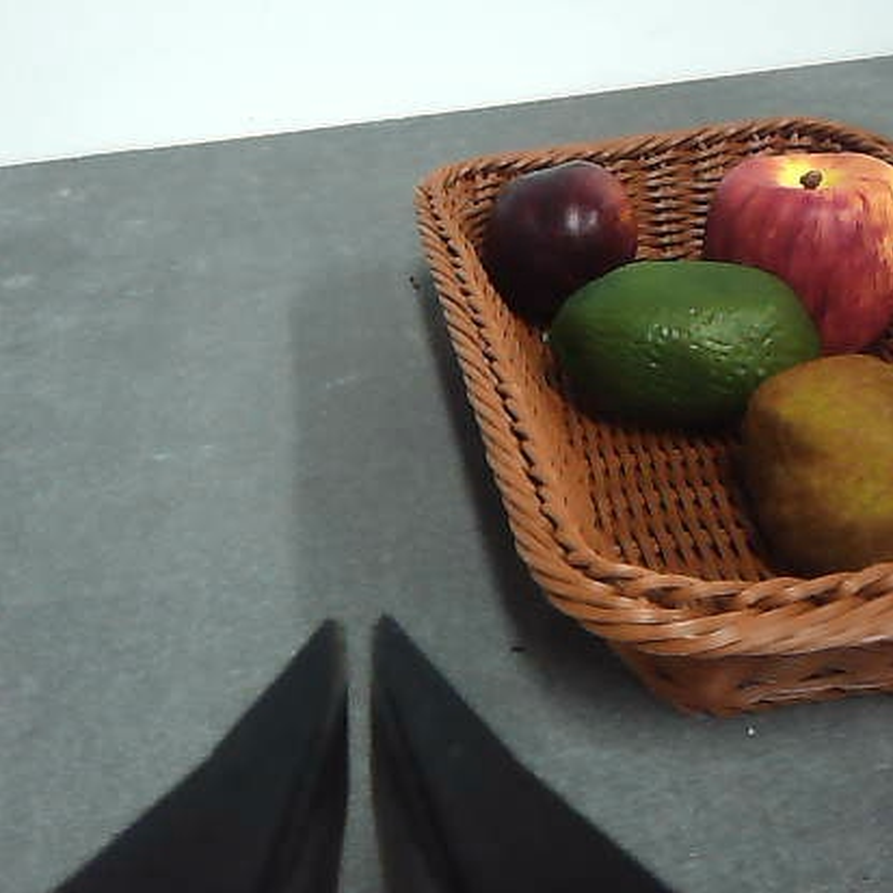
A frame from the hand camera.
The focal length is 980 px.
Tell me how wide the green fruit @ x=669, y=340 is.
about 0.05 m
